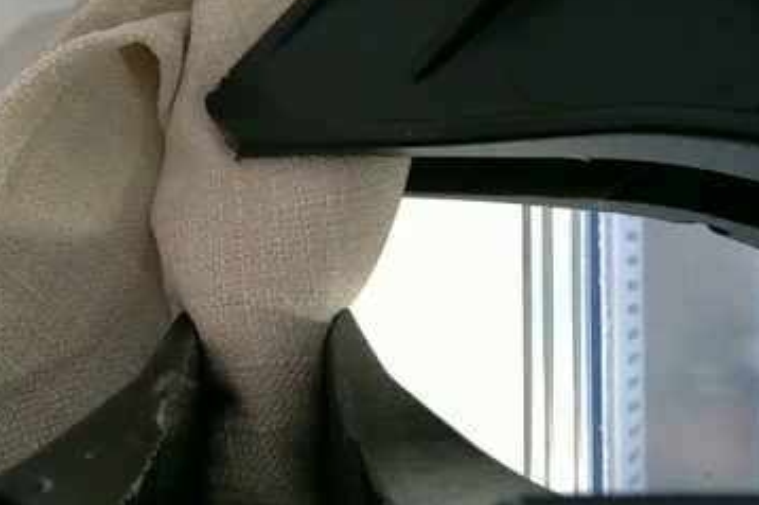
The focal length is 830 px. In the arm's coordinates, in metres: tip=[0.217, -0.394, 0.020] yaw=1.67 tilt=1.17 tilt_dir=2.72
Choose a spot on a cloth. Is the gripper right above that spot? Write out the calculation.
Cloth: pixel (259, 370)
Going straight down, the gripper lands at: (198, 324)
Gap right in the image ≈ -0.014 m (as if seen from straight overhead; perspective puts the point's pixel right of the landing spot)
Gap up in the image ≈ -0.006 m
Image right, in the arm's axes = (cos(yaw), sin(yaw)) = (cos(1.67), sin(1.67)) = (-0.099, 0.995)
Image up, in the arm's axes = (-sin(yaw), cos(yaw)) = (-0.995, -0.099)
Move = gap right × image right + gap up × image up = -0.014 × (-0.099, 0.995) + (-0.006) × (-0.995, -0.099) = (0.007, -0.013) m
Goal = tip + move = (0.217, -0.394) + (0.007, -0.013) = (0.224, -0.407) m
Length of the move = √(0.007² + (-0.013)²) = 0.015 m
Lined up (within 0.02 m)? 0.015 < 0.02, so yes
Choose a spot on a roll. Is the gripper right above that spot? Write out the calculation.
Roll: pixel (263, 189)
Going straight down, the gripper lands at: (198, 324)
Gap right in the image ≈ -0.010 m (as if seen from straight overhead; perspective puts the point's pixel right of the landing spot)
Gap up in the image ≈ 0.024 m
Image right, in the arm's axes = (cos(yaw), sin(yaw)) = (cos(1.67), sin(1.67)) = (-0.099, 0.995)
Image up, in the arm's axes = (-sin(yaw), cos(yaw)) = (-0.995, -0.099)
Move = gap right × image right + gap up × image up = -0.010 × (-0.099, 0.995) + 0.024 × (-0.995, -0.099) = (-0.023, -0.012) m
Goal = tip + move = (0.217, -0.394) + (-0.023, -0.012) = (0.194, -0.406) m
Length of the move = √((-0.023)² + (-0.012)²) = 0.026 m
Lined up (within 0.02 m)? 0.026 ≥ 0.02, so no
